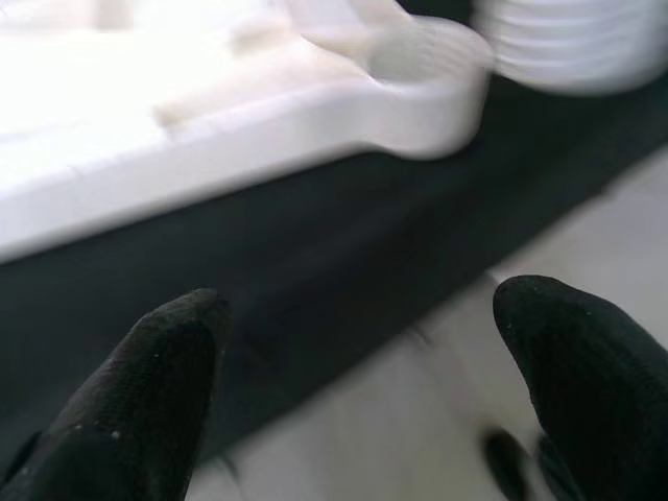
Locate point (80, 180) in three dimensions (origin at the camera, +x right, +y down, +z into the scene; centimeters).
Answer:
(-10.1, -2.8, 16.7)

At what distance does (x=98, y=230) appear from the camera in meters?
0.187

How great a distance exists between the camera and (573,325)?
74 millimetres

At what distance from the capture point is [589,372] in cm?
6.8

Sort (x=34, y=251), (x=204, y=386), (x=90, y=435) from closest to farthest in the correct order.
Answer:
(x=90, y=435) → (x=204, y=386) → (x=34, y=251)

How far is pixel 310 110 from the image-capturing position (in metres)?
0.185

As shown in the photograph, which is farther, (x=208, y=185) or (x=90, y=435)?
(x=208, y=185)

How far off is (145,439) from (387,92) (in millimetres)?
168

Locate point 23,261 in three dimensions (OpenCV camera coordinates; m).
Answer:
(-0.135, 0.005, 0.183)

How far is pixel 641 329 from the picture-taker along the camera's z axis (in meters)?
0.073

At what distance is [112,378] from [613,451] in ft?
0.245

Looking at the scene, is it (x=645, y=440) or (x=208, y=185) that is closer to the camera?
(x=645, y=440)

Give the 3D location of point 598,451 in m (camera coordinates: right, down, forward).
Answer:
(0.040, 0.031, 0.065)

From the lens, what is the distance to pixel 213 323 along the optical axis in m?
0.086

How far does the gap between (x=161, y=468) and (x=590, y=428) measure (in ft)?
0.220

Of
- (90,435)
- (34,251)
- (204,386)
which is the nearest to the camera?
(90,435)

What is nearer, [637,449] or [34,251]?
[637,449]

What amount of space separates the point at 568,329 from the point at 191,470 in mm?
74

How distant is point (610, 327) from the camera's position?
2.74 inches

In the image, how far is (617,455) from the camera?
62mm

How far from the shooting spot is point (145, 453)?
0.200ft

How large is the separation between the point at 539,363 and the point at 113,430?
7.2 cm

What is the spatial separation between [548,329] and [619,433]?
0.070ft
